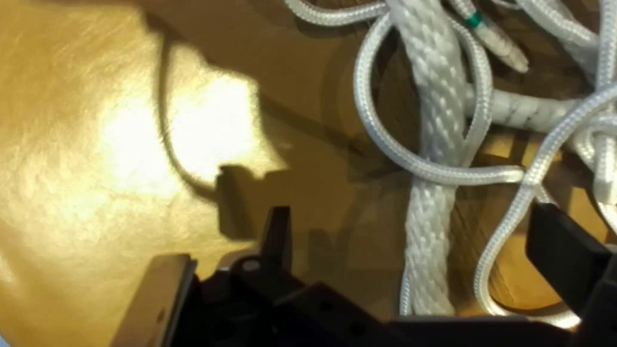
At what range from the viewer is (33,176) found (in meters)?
0.199

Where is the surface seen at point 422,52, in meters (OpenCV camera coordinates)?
(0.043, -0.046, 0.163)

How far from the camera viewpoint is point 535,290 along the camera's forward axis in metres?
0.196

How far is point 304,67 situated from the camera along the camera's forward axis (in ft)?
0.591

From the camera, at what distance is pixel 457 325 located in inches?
3.55

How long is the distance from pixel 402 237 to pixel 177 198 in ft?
0.336

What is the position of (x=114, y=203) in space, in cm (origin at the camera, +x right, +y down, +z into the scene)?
(-8.6, 1.4, 20.0)

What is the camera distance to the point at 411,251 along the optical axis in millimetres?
191

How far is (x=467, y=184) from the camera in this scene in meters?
0.177

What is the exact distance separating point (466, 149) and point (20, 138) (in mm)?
190

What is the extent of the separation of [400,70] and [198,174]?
3.85 inches

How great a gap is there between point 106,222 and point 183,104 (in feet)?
0.215

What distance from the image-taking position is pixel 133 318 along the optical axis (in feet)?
0.313

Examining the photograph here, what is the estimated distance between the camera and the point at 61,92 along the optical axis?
19.0cm
